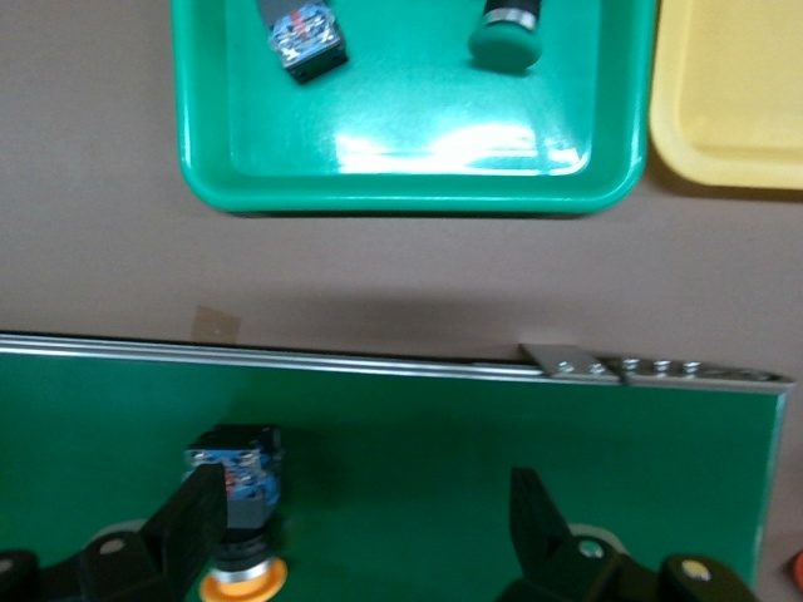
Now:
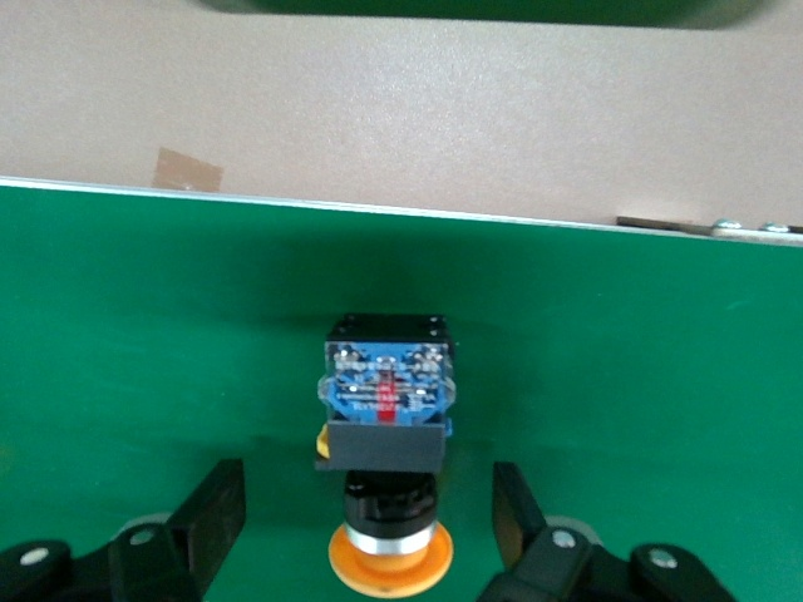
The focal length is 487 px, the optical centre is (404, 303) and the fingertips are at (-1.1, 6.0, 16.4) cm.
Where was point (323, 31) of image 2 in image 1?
[308, 228]
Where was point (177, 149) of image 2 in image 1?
[209, 306]
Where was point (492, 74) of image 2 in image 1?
[425, 252]
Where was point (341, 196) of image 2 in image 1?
[317, 337]
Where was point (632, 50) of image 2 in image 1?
[521, 234]
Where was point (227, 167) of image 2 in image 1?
[244, 317]
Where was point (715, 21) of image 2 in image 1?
[576, 215]
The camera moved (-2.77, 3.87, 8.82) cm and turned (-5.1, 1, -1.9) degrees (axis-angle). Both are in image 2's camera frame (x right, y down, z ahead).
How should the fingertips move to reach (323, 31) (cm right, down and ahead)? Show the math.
Match in image 1: (308, 228)
Lens distortion: small
Without the rotation = (308, 228) rotated by (5.1, -1, 1.9) degrees = (301, 179)
Shift in y = 179 − 31 = 148 px
Pixels from centre = 179 − 303 = -124 px
Depth = (focal length × move down − pixels from centre × move ahead) ÷ shift = (487 × 3.87 − (-124) × 8.82) ÷ 148 = (1884.69 − (-1093.68)) ÷ 148 = 2978.37 ÷ 148 = 20.1 cm
Right of the camera = (x − centre x) × depth ÷ focal length = (323 − 404) × 20.1 ÷ 487 = -3.3 cm
Down from the camera = (y − centre y) × depth ÷ focal length = (31 − 303) × 20.1 ÷ 487 = -11.2 cm
From the fingertips = (right, down, depth) − fingertips = (-3.3, -11.2, 20.1) − (-1.1, 6.0, 16.4) = (-2.2, -17.2, 3.7) cm
Between the fingers? no
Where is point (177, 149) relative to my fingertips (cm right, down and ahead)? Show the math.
Match in image 1: (209, 306)
Lens distortion: small
Without the rotation = (209, 306) rotated by (5.1, -1, 1.9) degrees = (199, 256)
Shift in y = 256 − 149 = 107 px
Pixels from centre = 256 − 303 = -47 px
Depth = (focal length × move down − pixels from centre × move ahead) ÷ shift = (487 × 3.87 − (-47) × 8.82) ÷ 107 = (1884.69 − (-414.54)) ÷ 107 = 2299.23 ÷ 107 = 21.5 cm
Right of the camera = (x − centre x) × depth ÷ focal length = (177 − 404) × 21.5 ÷ 487 = -10.0 cm
Down from the camera = (y − centre y) × depth ÷ focal length = (149 − 303) × 21.5 ÷ 487 = -6.8 cm
From the fingertips = (right, down, depth) − fingertips = (-10.0, -6.8, 21.5) − (-1.1, 6.0, 16.4) = (-8.9, -12.8, 5.1) cm
Between the fingers? no
